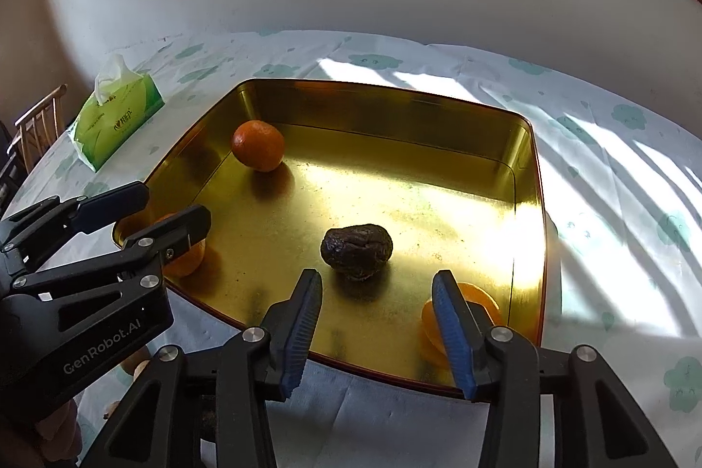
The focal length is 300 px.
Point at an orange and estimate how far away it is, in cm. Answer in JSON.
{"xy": [257, 143], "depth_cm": 19.9}
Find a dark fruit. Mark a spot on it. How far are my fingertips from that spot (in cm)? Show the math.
Where the fingertips would meet: pixel (379, 283), depth ≈ 12.9 cm
Dark fruit: pixel (354, 251), depth ≈ 15.0 cm
Forward = object depth − fingertip depth = 15.0 − 12.9 = 2.1 cm
Right of the fingertips ≈ -1.2 cm
Down from the fingertips ≈ -1.1 cm
Total distance = √(forward² + right² + down²) = √(2.1² + (-1.2)² + (-1.1)²) = 2.7 cm
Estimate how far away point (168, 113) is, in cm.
30.0
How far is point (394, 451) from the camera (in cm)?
10.7
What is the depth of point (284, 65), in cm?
34.7
